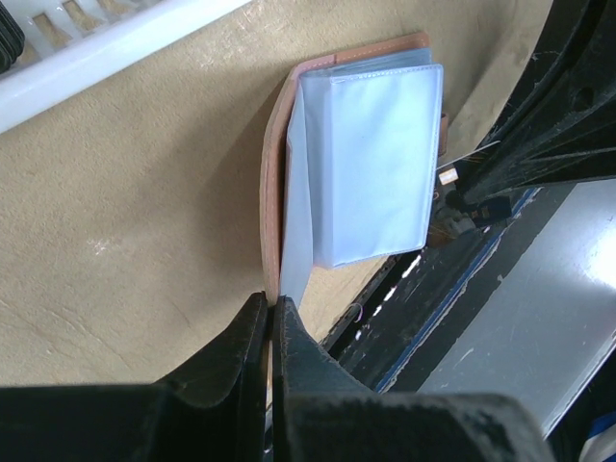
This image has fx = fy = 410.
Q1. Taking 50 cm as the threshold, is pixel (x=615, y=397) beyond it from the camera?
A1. yep

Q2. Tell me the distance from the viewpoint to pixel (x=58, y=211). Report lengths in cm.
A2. around 14.3 cm

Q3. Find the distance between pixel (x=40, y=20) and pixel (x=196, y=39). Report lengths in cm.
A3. around 4.9 cm

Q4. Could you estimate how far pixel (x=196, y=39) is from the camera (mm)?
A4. around 148 mm

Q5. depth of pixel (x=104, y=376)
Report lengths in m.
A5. around 0.181 m

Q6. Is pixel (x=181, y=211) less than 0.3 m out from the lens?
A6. yep

